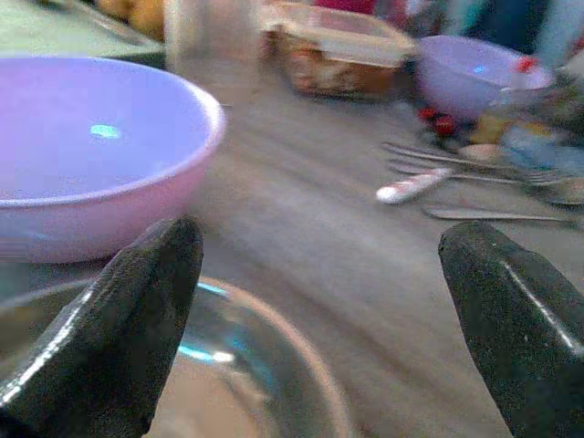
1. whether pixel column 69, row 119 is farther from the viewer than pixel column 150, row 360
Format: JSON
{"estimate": true}
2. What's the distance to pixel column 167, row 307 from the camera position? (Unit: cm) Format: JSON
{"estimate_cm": 7}
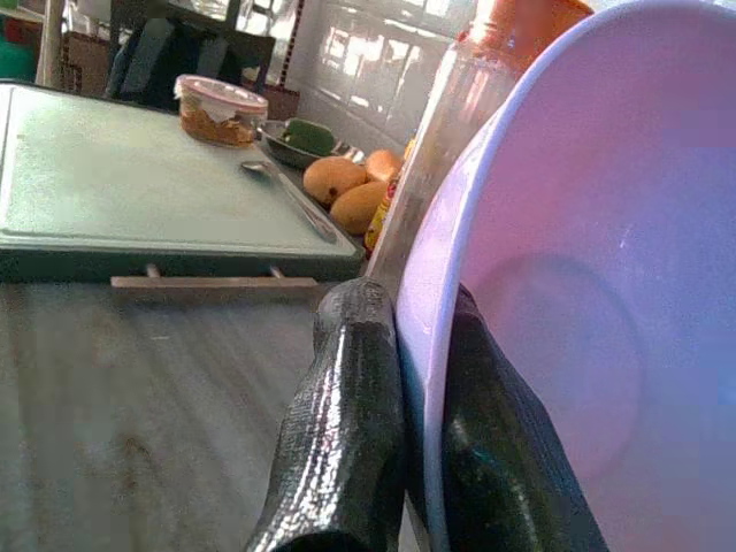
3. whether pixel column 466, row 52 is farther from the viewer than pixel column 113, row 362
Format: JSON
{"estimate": true}
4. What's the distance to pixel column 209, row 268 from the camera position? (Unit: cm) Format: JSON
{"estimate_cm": 33}
